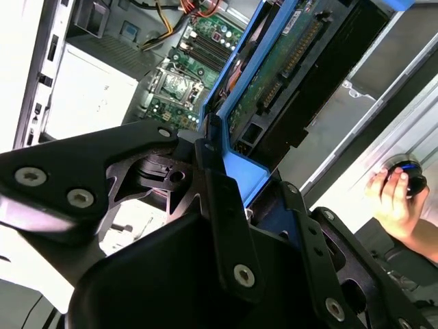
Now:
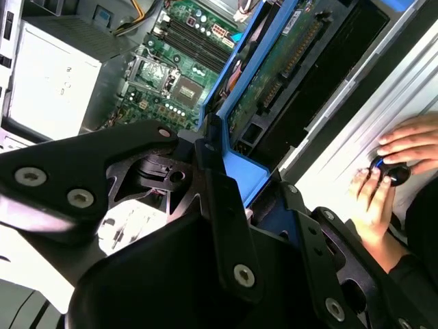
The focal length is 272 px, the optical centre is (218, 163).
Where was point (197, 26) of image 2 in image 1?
[222, 41]
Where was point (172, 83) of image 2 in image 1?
[195, 96]
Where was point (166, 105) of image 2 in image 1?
[189, 116]
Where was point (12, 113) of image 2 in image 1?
[48, 129]
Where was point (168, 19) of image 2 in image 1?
[194, 35]
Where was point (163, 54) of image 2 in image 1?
[188, 67]
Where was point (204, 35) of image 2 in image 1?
[228, 50]
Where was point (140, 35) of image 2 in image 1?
[165, 49]
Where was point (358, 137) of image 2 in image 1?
[375, 147]
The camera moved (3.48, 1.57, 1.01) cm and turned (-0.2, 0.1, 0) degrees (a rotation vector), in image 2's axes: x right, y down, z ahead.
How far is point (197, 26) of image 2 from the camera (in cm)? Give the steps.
In image 1: (222, 41)
Lens distortion: small
Without the rotation = (222, 41) rotated by (0.2, -0.1, 0) degrees = (222, 40)
Shift in x = 222 - 197 = 25 px
Pixels from centre = 222 - 218 = 4 px
Depth = (focal length · move right - pixels from centre · move ahead) / shift = (272 · 3.48 - 4 · 1.01) / 25 = (946.56 - 4.04) / 25 = 942.52 / 25 = 37.7 cm
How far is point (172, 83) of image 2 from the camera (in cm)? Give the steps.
In image 1: (195, 96)
Lens distortion: small
Without the rotation = (195, 96) rotated by (0.2, -0.1, 0) degrees = (195, 95)
Shift in x = 195 - 172 = 23 px
Pixels from centre = 195 - 218 = -23 px
Depth = (focal length · move right - pixels from centre · move ahead) / shift = (272 · 3.48 - (-23) · 1.01) / 23 = (946.56 - (-23.23)) / 23 = 969.79 / 23 = 42.2 cm
